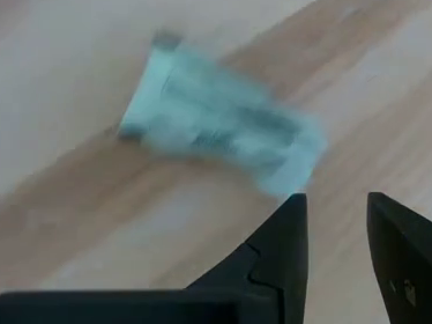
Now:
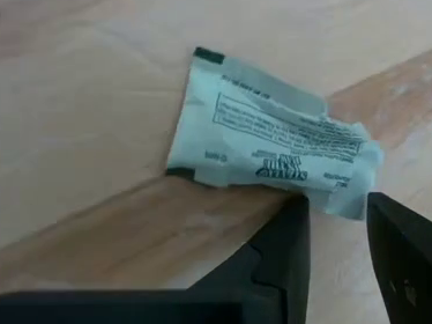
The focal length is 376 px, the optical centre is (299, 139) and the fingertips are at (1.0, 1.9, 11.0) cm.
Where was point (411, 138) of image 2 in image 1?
[370, 54]
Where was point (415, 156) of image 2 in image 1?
[376, 72]
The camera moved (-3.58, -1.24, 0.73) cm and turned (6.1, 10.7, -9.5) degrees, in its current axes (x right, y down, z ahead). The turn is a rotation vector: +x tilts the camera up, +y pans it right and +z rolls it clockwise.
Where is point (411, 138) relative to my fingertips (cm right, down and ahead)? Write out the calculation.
Same point in image 1: (370, 54)
Lens distortion: small
Without the rotation = (370, 54) rotated by (-6.1, -10.7, 9.5) degrees = (308, 103)
Disparity in x = 308 − 411 = -103 px
Pixels from centre = 308 − 299 = 9 px
Depth = (focal length × move right − pixels from centre × move ahead) ÷ disparity = (376 × (-3.58) − 9 × 0.73) ÷ (-103) = (-1346.08 − 6.57) ÷ (-103) = -1352.65 ÷ (-103) = 13.1 cm
Right of the camera = (x − centre x) × depth ÷ focal length = (411 − 299) × 13.1 ÷ 376 = 3.9 cm
Down from the camera = (y − centre y) × depth ÷ focal length = (138 − 139) × 13.1 ÷ 376 = 0.0 cm
Offset = (right, down, depth) − fingertips = (3.9, 0.0, 13.1) − (1.0, 1.9, 11.0) = (2.9, -1.9, 2.1) cm
Between the fingers? no
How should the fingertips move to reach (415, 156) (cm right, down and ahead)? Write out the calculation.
Same point in image 1: (376, 72)
Lens distortion: small
Without the rotation = (376, 72) rotated by (-6.1, -10.7, 9.5) degrees = (311, 121)
Disparity in x = 311 − 415 = -104 px
Pixels from centre = 311 − 299 = 12 px
Depth = (focal length × move right − pixels from centre × move ahead) ÷ disparity = (376 × (-3.58) − 12 × 0.73) ÷ (-104) = (-1346.08 − 8.76) ÷ (-104) = -1354.84 ÷ (-104) = 13.0 cm
Right of the camera = (x − centre x) × depth ÷ focal length = (415 − 299) × 13.0 ÷ 376 = 4.0 cm
Down from the camera = (y − centre y) × depth ÷ focal length = (156 − 139) × 13.0 ÷ 376 = 0.6 cm
Offset = (right, down, depth) − fingertips = (4.0, 0.6, 13.0) − (1.0, 1.9, 11.0) = (3.0, -1.3, 2.0) cm
Between the fingers? no
